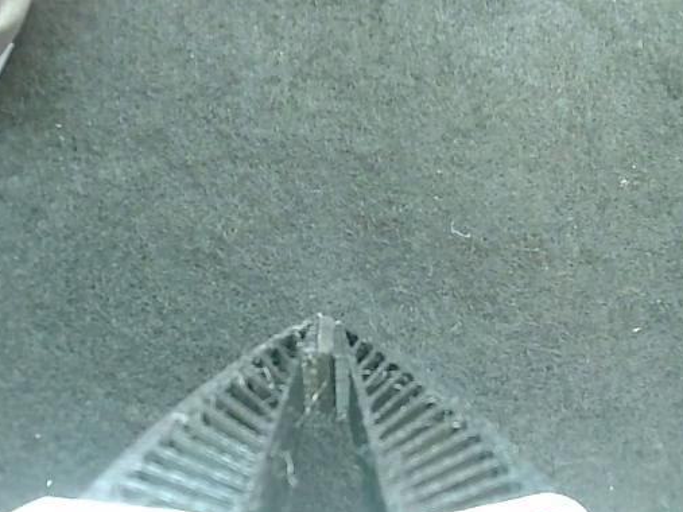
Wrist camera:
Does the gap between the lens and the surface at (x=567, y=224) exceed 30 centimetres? nope
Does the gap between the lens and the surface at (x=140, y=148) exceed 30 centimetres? nope
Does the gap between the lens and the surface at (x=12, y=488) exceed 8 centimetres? yep
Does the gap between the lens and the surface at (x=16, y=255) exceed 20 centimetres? nope
